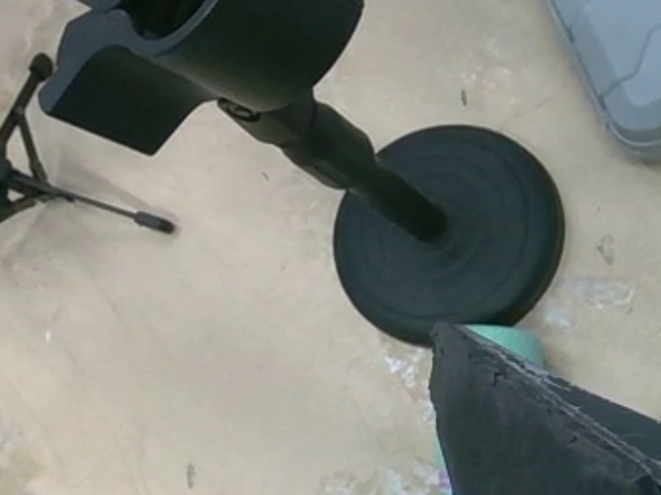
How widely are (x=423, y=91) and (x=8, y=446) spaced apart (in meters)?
0.34

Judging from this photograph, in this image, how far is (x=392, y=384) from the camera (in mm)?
412

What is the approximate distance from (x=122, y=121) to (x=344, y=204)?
7.95 inches

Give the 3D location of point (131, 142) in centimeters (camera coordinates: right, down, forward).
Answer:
(-6.3, -3.3, 25.7)

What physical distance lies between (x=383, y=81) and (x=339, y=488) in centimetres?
21.4

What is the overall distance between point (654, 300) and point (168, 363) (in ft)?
0.83

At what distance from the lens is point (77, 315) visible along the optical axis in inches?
20.36

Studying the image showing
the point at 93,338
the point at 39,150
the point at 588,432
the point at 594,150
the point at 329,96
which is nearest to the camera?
the point at 588,432

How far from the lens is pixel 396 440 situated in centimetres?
40.5

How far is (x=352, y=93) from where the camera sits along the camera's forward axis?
46.8 centimetres

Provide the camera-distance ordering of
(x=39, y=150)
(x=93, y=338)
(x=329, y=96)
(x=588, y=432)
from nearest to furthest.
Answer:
(x=588, y=432), (x=329, y=96), (x=93, y=338), (x=39, y=150)

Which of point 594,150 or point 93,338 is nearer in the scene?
point 594,150

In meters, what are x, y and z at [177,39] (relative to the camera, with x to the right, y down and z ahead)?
(-0.036, -0.049, 0.194)

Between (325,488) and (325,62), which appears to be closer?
(325,62)

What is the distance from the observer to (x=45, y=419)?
0.51 metres

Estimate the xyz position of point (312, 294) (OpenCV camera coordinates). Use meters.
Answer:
(-0.011, 0.025, 0.445)

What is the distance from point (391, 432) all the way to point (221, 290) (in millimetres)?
127

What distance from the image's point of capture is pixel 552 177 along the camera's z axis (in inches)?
15.98

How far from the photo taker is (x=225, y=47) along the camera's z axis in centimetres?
19.7

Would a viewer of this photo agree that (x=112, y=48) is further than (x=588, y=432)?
Yes

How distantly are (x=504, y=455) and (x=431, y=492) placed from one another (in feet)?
0.93

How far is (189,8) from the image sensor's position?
0.23m

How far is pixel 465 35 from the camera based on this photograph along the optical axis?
44.6cm
